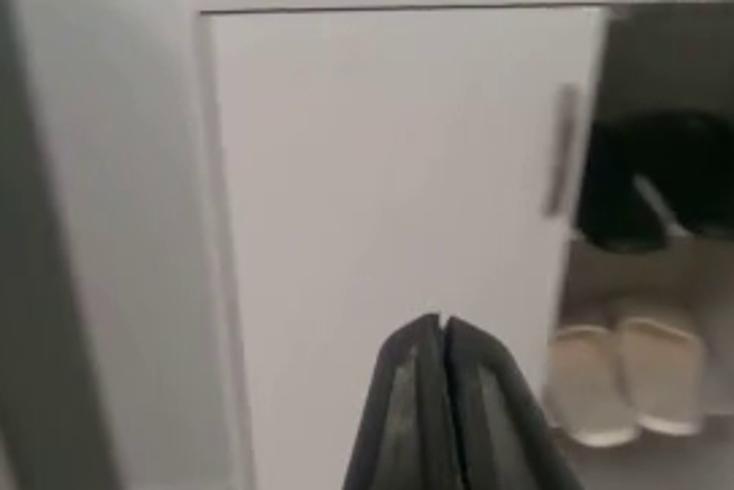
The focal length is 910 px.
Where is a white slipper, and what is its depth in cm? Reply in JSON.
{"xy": [659, 347], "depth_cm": 91.3}
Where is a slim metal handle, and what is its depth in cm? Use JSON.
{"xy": [570, 90], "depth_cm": 56.9}
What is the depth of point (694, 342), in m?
0.91
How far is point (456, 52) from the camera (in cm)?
54.5
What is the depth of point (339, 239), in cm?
62.1
